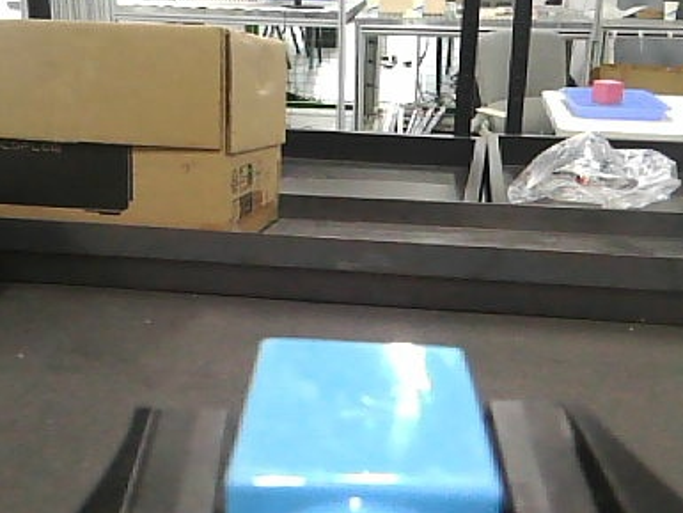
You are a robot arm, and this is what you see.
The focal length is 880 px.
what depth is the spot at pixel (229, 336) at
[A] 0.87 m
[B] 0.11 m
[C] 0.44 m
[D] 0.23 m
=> A
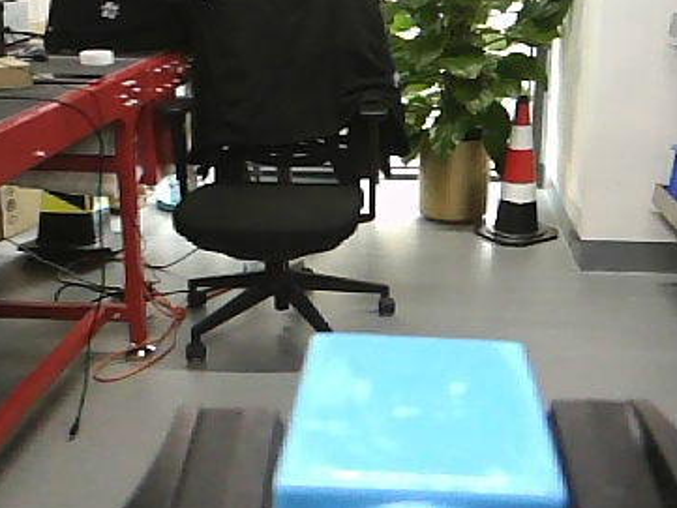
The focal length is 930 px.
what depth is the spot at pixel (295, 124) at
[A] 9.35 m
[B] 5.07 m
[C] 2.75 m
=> C
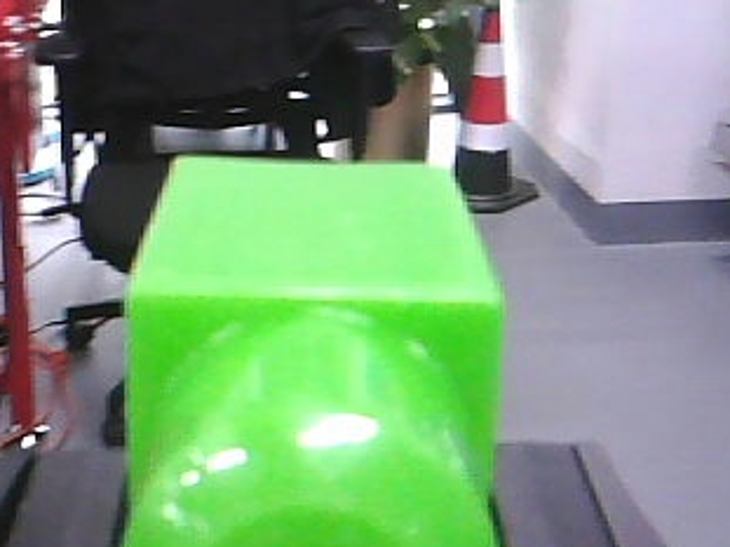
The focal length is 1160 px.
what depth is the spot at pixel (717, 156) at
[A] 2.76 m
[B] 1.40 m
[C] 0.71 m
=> A
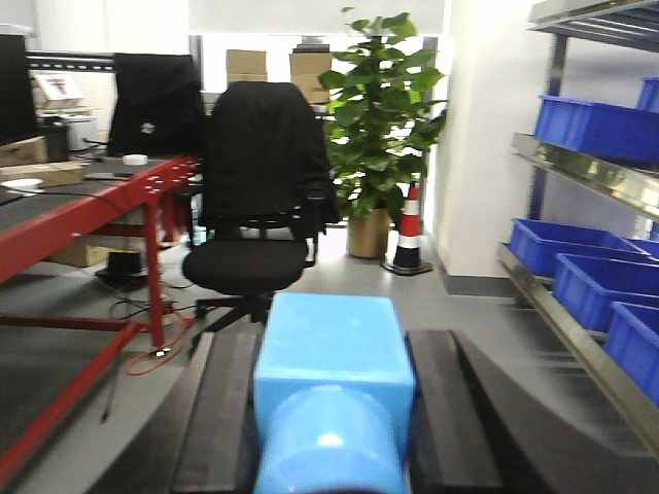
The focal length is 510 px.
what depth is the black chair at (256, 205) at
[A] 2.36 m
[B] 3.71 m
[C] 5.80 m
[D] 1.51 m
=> A
